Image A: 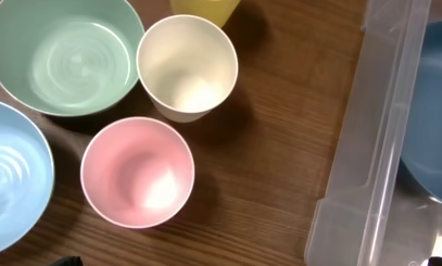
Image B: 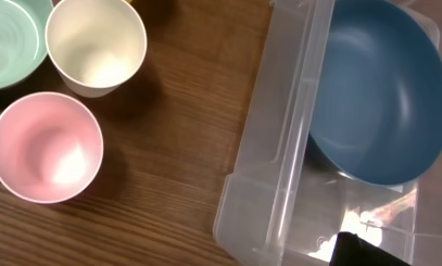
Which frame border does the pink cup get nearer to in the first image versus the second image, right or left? right
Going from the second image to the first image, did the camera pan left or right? left
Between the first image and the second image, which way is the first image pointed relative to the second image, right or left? left
